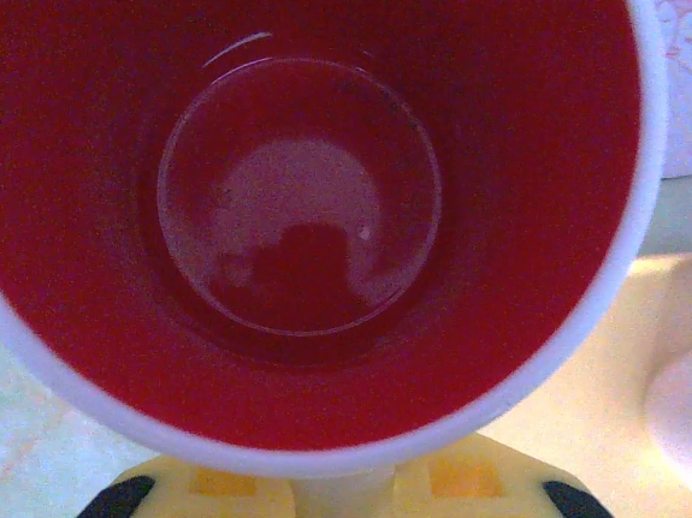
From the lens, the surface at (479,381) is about 6 cm away.
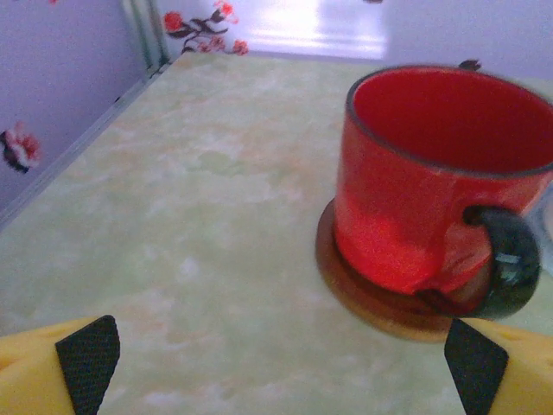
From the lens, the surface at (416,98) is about 17 cm away.
